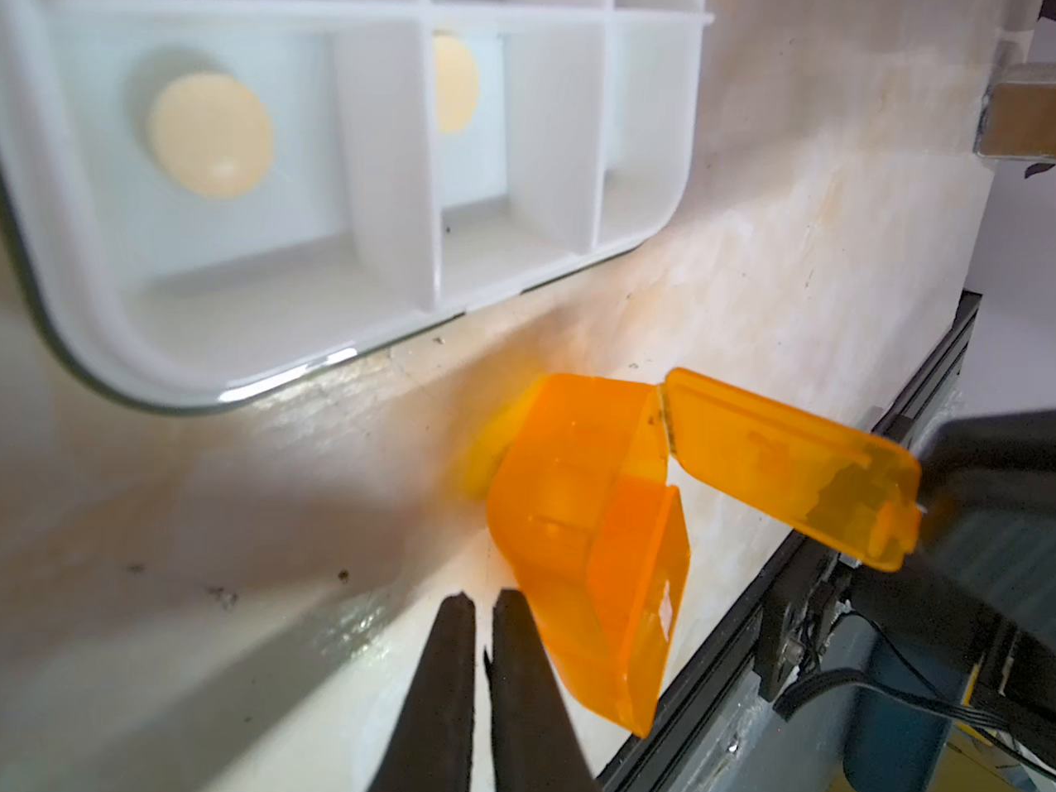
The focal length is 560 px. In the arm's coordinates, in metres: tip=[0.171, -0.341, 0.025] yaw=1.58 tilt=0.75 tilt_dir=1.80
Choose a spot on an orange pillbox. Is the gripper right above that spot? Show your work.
Orange pillbox: pixel (589, 525)
Going straight down, the gripper lands at: (427, 588)
Gap right in the image ≈ 0.015 m
Gap up in the image ≈ 0.020 m
Image right, in the arm's axes = (cos(yaw), sin(yaw)) = (cos(1.58), sin(1.58)) = (-0.009, 1.000)
Image up, in the arm's axes = (-sin(yaw), cos(yaw)) = (-1.000, -0.009)
Move = gap right * image right + gap up * image up = 0.015 * (-0.009, 1.000) + 0.020 * (-1.000, -0.009) = (-0.020, 0.015) m
New position = tip + move = (0.171, -0.341) + (-0.020, 0.015) = (0.151, -0.326) m
Length of the move = sqrt((-0.020)^2 + 0.015^2) = 0.025 m
Lined up (within 0.02 m)? 0.025 >= 0.02, so no
